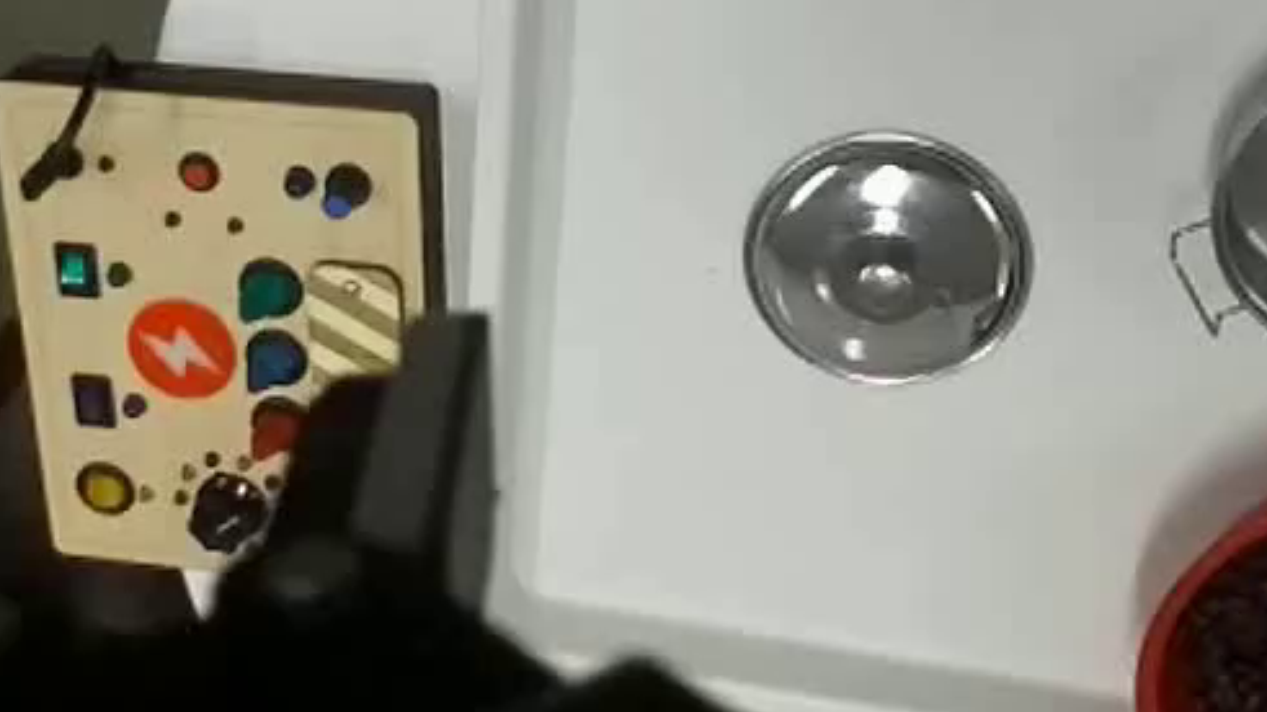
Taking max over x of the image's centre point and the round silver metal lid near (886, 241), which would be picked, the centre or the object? the object
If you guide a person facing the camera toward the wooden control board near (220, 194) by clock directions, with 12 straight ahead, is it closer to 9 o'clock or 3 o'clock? 3 o'clock
